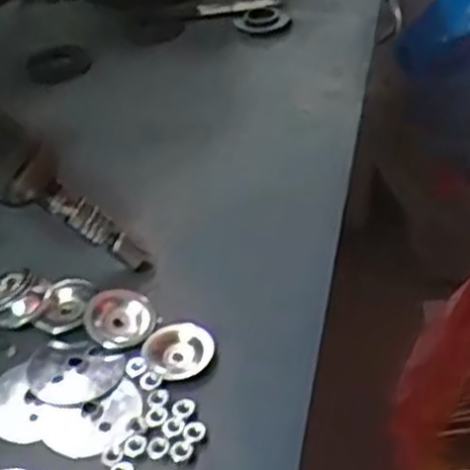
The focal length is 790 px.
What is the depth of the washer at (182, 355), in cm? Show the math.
Edge pixels: (140, 351), (216, 351)
Actual size ≈ 3.7 cm
Apparent size = 216 − 140 = 76 px
Depth = focal length × actual size / apparent size = 790 × 3.7 / 76 = 38.5 cm
